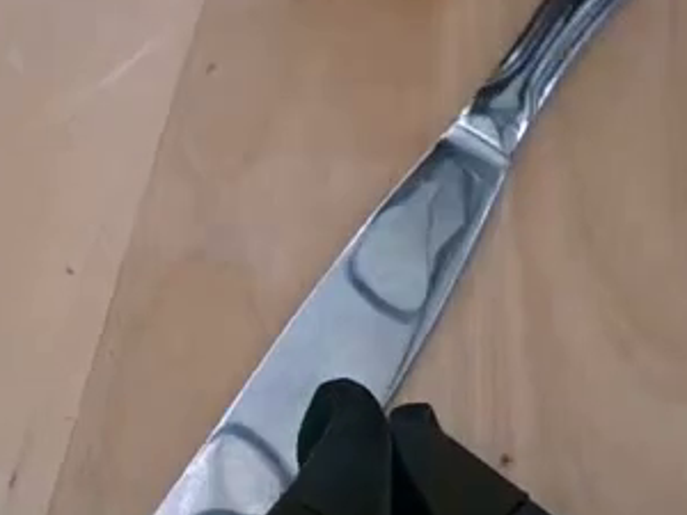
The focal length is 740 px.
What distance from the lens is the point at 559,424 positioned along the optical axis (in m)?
0.113

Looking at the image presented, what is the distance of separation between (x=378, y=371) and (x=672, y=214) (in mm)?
59

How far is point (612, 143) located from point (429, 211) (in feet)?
0.121

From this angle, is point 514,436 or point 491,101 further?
point 491,101

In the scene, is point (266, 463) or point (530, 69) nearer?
point (266, 463)

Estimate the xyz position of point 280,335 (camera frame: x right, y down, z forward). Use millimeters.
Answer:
(-10, 13, 118)

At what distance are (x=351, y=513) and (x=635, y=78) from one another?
107mm

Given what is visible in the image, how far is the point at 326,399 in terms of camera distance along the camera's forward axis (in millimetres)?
113

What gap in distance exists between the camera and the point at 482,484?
0.252 feet

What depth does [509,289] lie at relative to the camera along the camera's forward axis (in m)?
0.125

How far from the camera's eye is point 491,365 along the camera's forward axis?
118mm

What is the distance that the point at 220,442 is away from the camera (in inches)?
4.31

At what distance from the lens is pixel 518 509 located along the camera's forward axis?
0.230 feet

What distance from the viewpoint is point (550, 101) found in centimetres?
14.1

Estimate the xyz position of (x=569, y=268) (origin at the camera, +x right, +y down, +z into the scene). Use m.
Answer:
(0.038, 0.002, 0.126)

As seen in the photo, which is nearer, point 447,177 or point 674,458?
point 674,458

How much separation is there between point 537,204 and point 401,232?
0.98 inches

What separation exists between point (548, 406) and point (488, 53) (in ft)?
0.224

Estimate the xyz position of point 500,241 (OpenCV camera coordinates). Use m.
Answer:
(0.027, -0.003, 0.129)

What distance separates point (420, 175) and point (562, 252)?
0.091ft

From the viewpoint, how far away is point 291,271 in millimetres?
124
